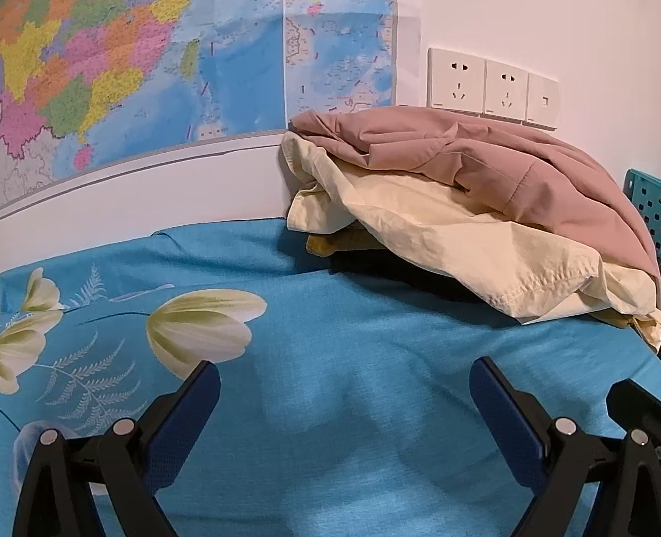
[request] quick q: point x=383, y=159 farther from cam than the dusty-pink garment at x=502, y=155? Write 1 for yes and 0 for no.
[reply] 1
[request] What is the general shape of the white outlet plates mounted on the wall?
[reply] Roughly square.
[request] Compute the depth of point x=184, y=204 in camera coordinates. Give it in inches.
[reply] 23.7 inches
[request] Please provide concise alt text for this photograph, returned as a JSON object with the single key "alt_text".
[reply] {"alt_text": "Robot gripper fingers in front of a blue floral bed cover with a heap of clothing, below a map on a white wall."}
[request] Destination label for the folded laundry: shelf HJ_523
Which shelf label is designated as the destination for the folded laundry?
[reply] The designated destination for the folded laundry is shelf HJ_523.
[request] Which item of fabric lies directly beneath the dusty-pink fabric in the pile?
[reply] The cream fabric.
